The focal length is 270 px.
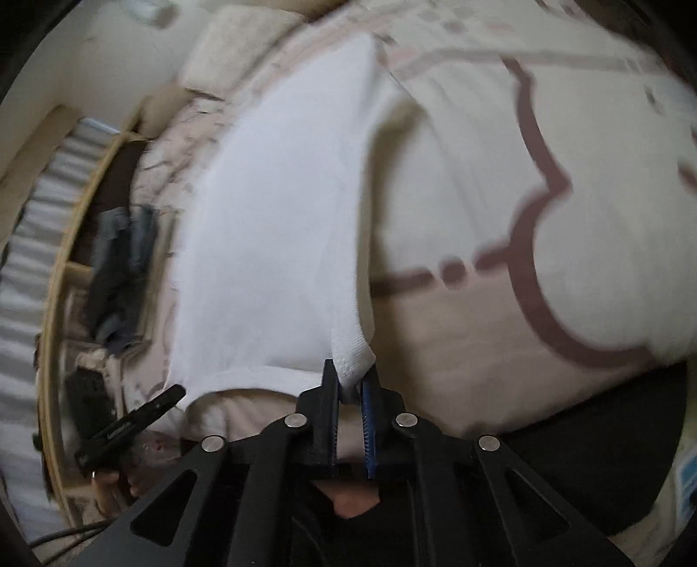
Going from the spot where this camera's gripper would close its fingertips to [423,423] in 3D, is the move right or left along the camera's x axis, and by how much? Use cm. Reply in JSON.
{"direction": "right", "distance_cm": 2.1}

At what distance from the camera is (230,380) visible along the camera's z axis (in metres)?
0.199

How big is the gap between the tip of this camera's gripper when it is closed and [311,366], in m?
0.031

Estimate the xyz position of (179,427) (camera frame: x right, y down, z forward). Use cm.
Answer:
(-18.0, 13.3, 21.8)

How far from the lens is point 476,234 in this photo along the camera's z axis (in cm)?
11.2

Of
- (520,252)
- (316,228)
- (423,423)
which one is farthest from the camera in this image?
(316,228)

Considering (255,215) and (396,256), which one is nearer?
(396,256)

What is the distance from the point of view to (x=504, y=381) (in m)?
0.093

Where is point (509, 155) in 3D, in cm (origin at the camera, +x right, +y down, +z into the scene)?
(8.1, -7.4, 10.5)

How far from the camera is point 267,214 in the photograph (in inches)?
8.37

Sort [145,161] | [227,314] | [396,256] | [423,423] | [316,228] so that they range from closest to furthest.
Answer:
[423,423], [396,256], [316,228], [227,314], [145,161]

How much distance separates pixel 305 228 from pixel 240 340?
0.102m

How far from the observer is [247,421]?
7.22 inches

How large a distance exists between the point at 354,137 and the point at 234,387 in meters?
0.208

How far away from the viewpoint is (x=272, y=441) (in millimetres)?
67

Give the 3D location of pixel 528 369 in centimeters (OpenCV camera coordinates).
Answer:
(7.0, 2.7, 8.7)

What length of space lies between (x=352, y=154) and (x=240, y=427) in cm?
22.2

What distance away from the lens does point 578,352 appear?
7.5cm

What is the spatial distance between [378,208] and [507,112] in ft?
0.331

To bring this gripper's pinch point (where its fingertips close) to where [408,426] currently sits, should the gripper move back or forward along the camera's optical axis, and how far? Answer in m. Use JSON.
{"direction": "back", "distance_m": 0.056}

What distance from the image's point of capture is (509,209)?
10.3 cm

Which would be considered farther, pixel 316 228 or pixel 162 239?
pixel 162 239

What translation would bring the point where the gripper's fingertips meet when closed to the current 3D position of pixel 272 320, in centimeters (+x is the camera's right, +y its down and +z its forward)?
(-5.5, -2.3, 5.0)

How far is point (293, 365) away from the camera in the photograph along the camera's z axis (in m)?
0.158

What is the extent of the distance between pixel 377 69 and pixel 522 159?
0.507 ft

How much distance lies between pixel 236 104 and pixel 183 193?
258mm
